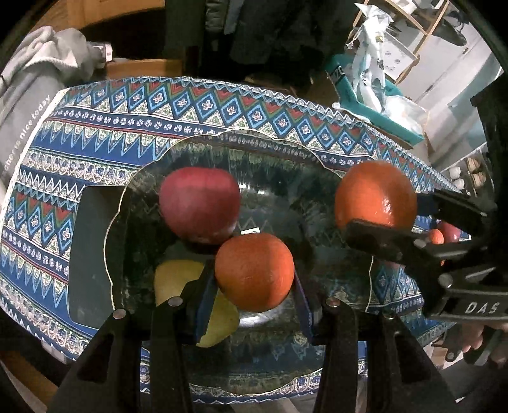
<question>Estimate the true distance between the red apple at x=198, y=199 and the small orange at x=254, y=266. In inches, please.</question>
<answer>The distance is about 2.8 inches.</answer>
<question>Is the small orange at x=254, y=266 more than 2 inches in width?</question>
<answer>No.</answer>
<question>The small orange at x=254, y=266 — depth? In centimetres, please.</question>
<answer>Close to 9.0 centimetres.</answer>
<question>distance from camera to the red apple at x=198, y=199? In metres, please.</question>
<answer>The camera is 0.136 metres from the red apple at x=198, y=199.</answer>
